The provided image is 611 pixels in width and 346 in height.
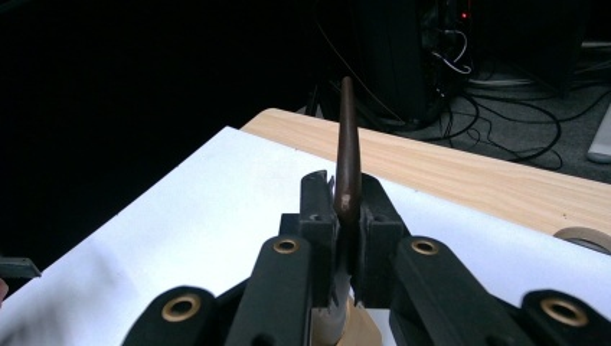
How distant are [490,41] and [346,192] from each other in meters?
1.82

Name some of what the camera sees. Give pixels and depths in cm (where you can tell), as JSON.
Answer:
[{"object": "wooden strip", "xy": [461, 173], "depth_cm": 37.2}, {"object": "dark brown slim utensil", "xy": [348, 144]}]

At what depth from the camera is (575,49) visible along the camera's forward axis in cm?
108.8

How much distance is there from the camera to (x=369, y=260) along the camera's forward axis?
0.248 feet

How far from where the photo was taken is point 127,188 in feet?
3.38

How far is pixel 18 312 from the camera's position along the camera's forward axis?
1.397 ft

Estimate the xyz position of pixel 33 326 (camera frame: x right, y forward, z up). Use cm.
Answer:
(-34.4, 39.6, -19.5)

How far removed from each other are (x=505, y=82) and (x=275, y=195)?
1.51m

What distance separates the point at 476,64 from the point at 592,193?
4.967ft

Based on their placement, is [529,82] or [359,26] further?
[529,82]

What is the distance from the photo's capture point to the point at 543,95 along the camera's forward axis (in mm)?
1352

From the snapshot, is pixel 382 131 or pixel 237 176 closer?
pixel 237 176

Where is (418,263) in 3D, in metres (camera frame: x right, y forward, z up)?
(0.023, 0.064, -0.018)

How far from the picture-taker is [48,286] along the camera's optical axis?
1.453 feet

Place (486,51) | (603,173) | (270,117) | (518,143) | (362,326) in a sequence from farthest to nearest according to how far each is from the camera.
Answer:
(486,51), (518,143), (603,173), (270,117), (362,326)

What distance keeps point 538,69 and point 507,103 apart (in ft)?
0.55

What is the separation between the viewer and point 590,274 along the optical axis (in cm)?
23.5

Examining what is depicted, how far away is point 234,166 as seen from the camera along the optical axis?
50.4 cm
